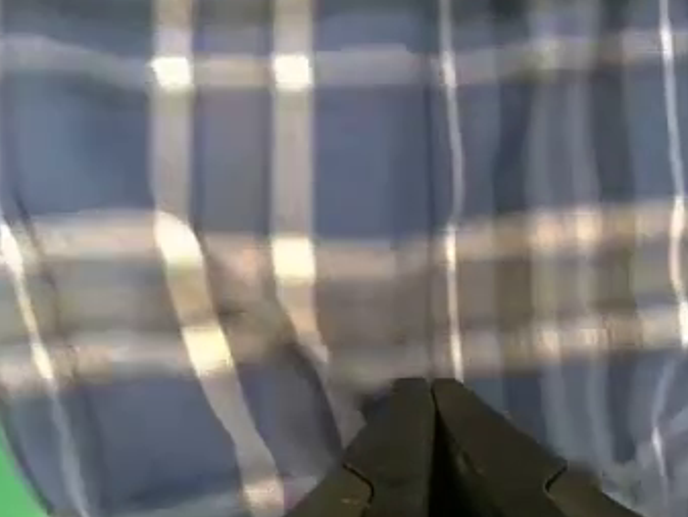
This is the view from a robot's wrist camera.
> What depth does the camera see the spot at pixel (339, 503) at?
0.063 m
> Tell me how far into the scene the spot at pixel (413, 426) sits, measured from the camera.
0.084 m
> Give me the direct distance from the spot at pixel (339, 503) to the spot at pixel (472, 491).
0.017 m
